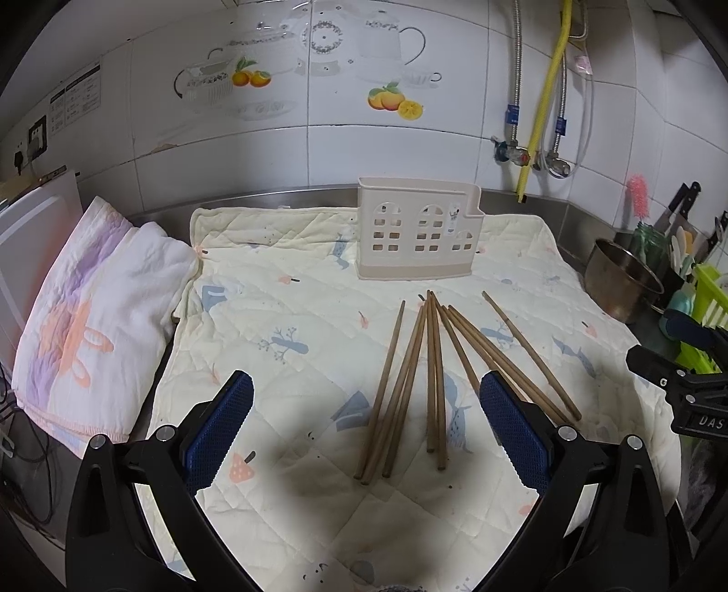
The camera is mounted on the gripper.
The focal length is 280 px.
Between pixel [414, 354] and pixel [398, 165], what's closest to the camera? pixel [414, 354]
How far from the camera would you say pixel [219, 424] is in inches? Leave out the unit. 3.0
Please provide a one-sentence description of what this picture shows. Two gripper fingers with blue pads face a group of loose sticks and a beige holder with cut-out openings on a cream quilted mat, in front of a white tiled wall.
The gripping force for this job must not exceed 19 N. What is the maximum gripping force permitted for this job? 19 N
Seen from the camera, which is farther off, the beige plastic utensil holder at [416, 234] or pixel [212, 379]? beige plastic utensil holder at [416, 234]
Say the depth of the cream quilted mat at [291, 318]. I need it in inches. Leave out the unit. 13.5
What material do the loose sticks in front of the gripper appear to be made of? Wood or bamboo
